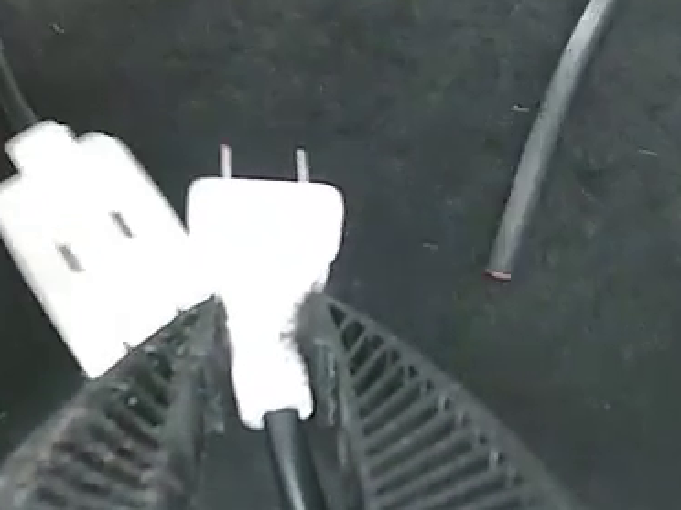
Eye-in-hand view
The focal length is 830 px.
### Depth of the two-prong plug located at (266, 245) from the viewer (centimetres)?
It's roughly 12.8cm from the lens.

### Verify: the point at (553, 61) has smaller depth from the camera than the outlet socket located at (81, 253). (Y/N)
N

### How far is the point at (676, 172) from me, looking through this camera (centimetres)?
19.8cm from the camera.

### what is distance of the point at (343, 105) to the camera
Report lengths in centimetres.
It's about 18.5cm away.

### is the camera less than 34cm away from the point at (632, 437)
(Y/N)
Y

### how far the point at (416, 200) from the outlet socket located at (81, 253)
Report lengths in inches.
About 2.9in, straight-line.

